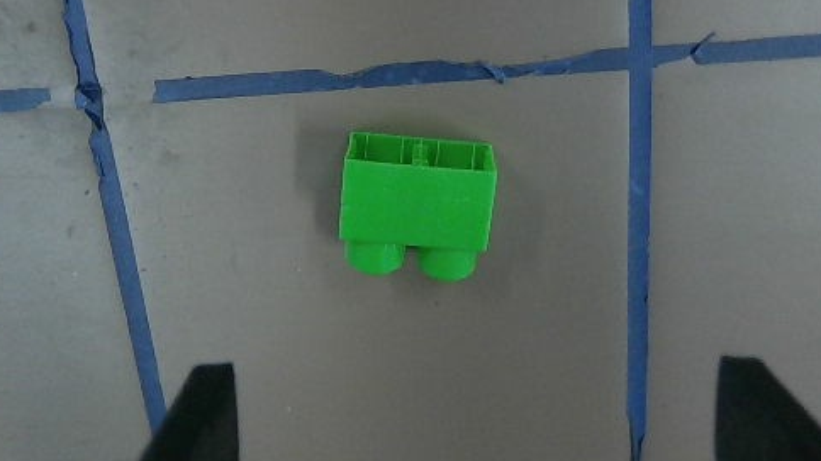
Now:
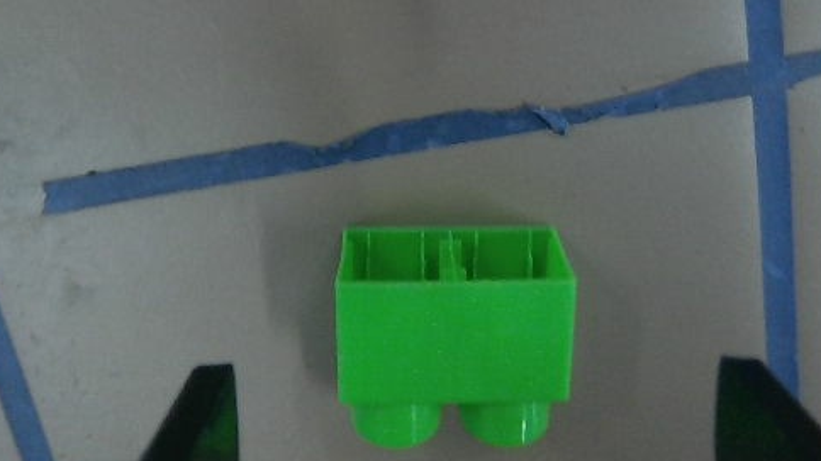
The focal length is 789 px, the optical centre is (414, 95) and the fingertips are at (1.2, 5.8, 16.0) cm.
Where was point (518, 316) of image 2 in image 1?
[459, 192]
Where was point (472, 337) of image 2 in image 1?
[428, 203]
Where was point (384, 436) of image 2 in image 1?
[365, 265]
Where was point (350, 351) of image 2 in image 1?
[349, 204]
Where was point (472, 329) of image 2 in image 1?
[428, 198]
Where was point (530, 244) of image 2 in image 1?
[473, 153]
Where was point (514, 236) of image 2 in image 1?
[463, 147]
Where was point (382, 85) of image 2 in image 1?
[386, 39]
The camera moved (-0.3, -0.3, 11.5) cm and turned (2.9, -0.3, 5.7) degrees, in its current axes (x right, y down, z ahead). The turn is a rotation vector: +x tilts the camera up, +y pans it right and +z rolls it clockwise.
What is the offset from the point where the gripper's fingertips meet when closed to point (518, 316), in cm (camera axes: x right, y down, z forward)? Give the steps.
Same point in image 1: (459, 192)
Lens distortion: small
Without the rotation = (459, 192) rotated by (-2.9, 0.3, -5.7) degrees = (475, 228)
Disparity in y = 228 − 316 = -88 px
Pixels from centre = 228 − 95 = 133 px
Depth = (focal length × move down − pixels from centre × move ahead) / disparity = (789 × (-0.3) − 133 × 11.5) / (-88) = (-236.7 − 1529.5) / (-88) = -1766.2 / (-88) = 20.1 cm
Right of the camera = (x − centre x) × depth / focal length = (518 − 414) × 20.1 / 789 = 2.6 cm
Down from the camera = (y − centre y) × depth / focal length = (316 − 95) × 20.1 / 789 = 5.6 cm
From the fingertips = (right, down, depth) − fingertips = (2.6, 5.6, 20.1) − (1.2, 5.8, 16.0) = (1.4, -0.2, 4.1) cm
Between the fingers? no
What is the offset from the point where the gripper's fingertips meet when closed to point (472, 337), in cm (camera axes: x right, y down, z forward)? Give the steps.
Same point in image 1: (428, 203)
Lens distortion: small
Without the rotation = (428, 203) rotated by (-2.9, 0.3, -5.7) degrees = (445, 242)
Disparity in y = 242 − 337 = -95 px
Pixels from centre = 242 − 95 = 147 px
Depth = (focal length × move down − pixels from centre × move ahead) / disparity = (789 × (-0.3) − 147 × 11.5) / (-95) = (-236.7 − 1690.5) / (-95) = -1927.2 / (-95) = 20.3 cm
Right of the camera = (x − centre x) × depth / focal length = (472 − 414) × 20.3 / 789 = 1.5 cm
Down from the camera = (y − centre y) × depth / focal length = (337 − 95) × 20.3 / 789 = 6.2 cm
From the fingertips = (right, down, depth) − fingertips = (1.5, 6.2, 20.3) − (1.2, 5.8, 16.0) = (0.3, 0.4, 4.3) cm
Between the fingers? no
